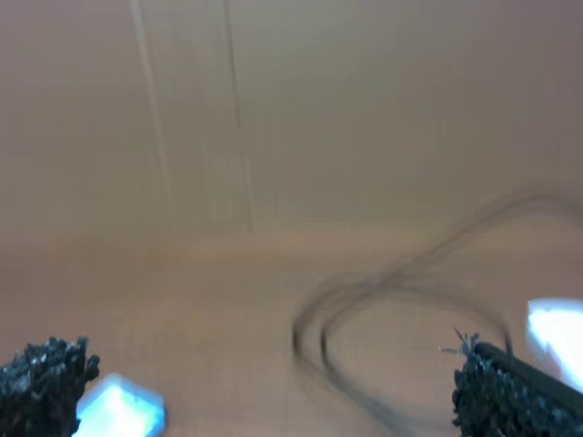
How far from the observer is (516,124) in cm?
54.3

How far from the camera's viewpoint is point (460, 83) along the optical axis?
0.532m

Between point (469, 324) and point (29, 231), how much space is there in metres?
0.744

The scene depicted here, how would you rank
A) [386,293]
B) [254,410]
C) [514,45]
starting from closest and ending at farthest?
[254,410] < [386,293] < [514,45]

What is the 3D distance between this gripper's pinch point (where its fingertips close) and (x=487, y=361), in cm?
4.7

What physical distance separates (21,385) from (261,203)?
0.569m

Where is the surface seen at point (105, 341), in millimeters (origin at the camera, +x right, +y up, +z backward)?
(-197, -130, -407)

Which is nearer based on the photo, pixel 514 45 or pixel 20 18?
pixel 514 45

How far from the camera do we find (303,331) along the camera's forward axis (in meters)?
0.398

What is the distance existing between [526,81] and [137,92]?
0.547 meters

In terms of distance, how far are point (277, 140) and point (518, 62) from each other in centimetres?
33.3

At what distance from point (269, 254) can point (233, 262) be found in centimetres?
5.0

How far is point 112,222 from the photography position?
690 mm

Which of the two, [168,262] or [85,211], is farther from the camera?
[85,211]

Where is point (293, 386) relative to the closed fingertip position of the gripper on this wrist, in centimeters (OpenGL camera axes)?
(0.5, -10.8, -23.9)

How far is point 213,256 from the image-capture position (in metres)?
0.559

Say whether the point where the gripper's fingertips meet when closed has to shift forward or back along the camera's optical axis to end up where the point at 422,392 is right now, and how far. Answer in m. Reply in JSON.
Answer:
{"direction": "forward", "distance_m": 0.224}

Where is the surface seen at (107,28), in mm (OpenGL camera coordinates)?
(-269, 278, -560)

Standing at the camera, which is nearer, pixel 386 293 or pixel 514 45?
pixel 386 293

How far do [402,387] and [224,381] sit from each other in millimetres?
152

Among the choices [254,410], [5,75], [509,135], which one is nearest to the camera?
[254,410]

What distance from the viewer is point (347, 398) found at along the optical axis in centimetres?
31.9

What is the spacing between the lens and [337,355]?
36.4 centimetres

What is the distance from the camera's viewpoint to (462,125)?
1.813 feet

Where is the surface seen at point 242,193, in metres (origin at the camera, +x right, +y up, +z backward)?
(-0.080, 0.040, -0.634)

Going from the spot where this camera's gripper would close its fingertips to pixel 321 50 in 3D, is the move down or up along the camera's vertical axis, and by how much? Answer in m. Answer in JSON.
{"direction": "up", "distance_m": 0.264}

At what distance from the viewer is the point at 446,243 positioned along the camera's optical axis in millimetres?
531
